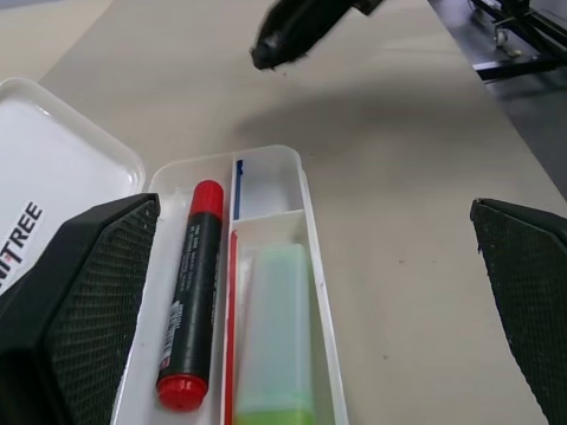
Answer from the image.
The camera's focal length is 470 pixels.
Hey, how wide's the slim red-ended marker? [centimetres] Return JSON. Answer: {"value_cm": 1.6}
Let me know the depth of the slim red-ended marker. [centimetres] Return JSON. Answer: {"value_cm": 15.9}
